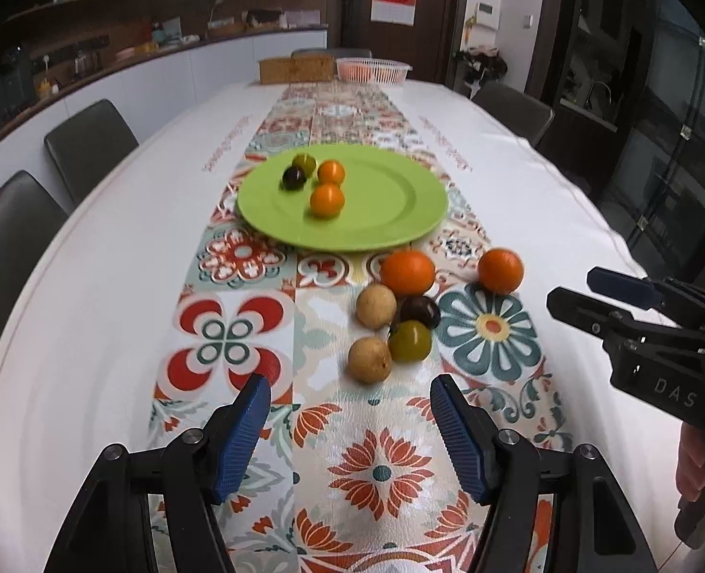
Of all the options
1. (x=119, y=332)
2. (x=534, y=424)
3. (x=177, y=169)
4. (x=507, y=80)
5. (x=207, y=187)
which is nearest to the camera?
(x=534, y=424)

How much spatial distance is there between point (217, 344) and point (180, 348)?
0.099ft

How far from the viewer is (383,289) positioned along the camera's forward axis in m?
0.198

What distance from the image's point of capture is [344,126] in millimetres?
490

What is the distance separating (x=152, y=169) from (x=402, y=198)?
41.1 centimetres

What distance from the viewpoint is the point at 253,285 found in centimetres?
22.8

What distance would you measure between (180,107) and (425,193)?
1788mm

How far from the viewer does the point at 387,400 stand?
17.3cm

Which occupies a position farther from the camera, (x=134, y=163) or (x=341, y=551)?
(x=134, y=163)

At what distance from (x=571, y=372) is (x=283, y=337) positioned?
0.753 ft

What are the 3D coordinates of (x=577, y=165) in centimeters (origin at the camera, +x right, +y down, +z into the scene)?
(176.1, -98.6, 169.2)

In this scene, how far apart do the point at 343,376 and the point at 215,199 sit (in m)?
0.259

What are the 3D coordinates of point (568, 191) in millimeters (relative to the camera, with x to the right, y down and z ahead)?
(393, -180, 417)

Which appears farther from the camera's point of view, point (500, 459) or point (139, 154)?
point (139, 154)

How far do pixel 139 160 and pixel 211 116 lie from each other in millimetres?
235

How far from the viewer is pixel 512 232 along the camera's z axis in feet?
0.987

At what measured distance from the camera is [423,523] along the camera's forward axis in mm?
121

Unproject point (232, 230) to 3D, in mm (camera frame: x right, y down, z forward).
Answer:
(-118, -57, 275)

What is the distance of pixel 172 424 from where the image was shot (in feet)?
0.491

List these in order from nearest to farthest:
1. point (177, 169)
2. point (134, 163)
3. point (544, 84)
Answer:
point (177, 169) < point (134, 163) < point (544, 84)

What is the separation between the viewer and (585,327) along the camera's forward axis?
0.116 meters

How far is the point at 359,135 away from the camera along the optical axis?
456mm

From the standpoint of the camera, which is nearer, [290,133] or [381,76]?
[290,133]
